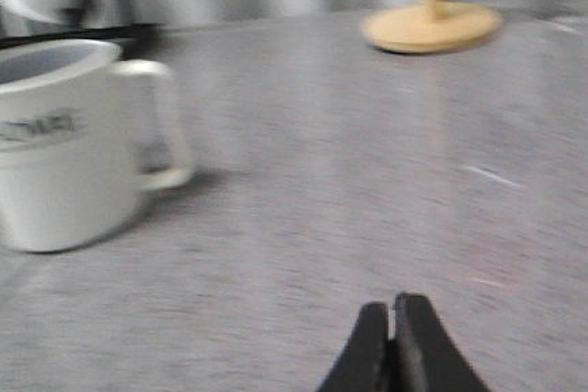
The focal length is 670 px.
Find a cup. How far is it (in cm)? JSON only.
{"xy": [44, 124], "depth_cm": 33.3}
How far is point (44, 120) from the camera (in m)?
0.332
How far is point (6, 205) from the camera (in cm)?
35.4
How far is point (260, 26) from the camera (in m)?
0.754
